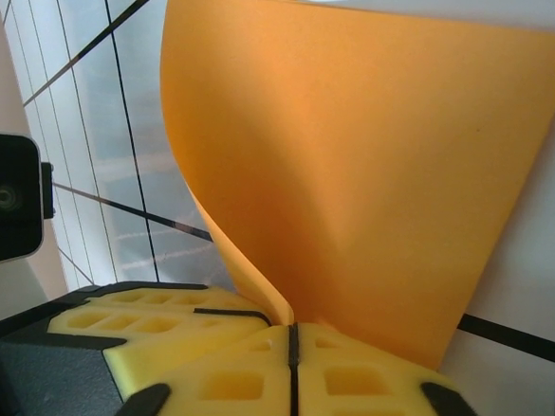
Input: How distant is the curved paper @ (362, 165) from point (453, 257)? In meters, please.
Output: 0.026 meters
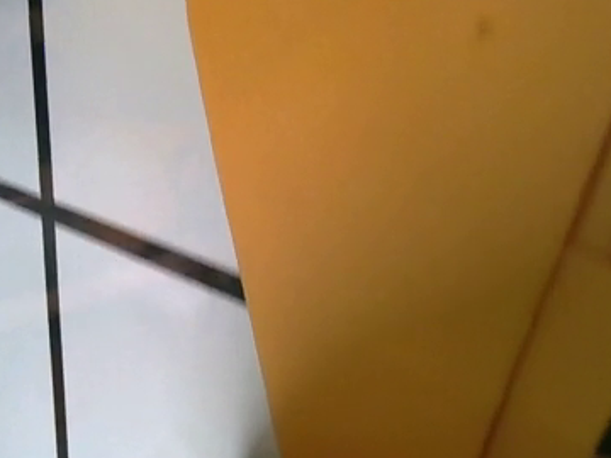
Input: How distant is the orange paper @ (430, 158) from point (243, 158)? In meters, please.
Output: 0.022 meters
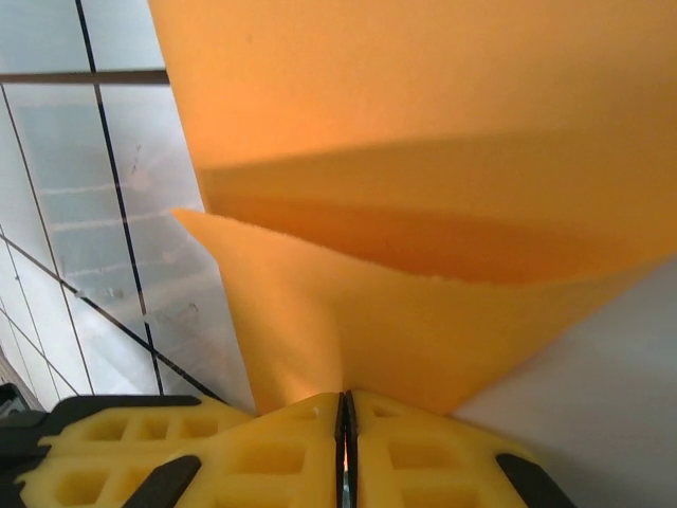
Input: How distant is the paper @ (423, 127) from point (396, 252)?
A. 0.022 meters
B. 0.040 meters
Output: A
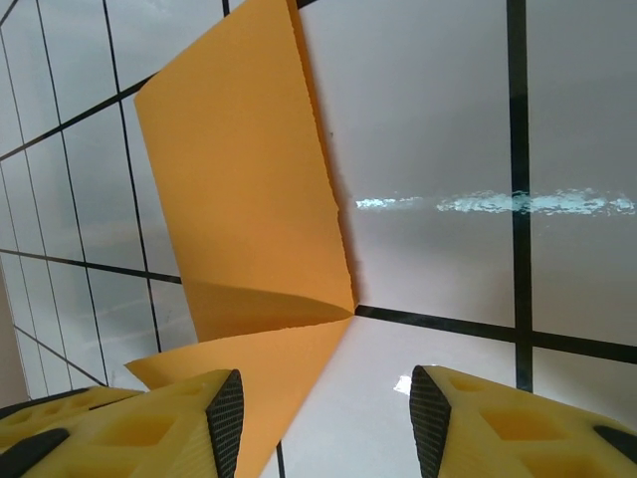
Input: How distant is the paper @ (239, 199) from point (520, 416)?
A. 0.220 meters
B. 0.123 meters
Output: B
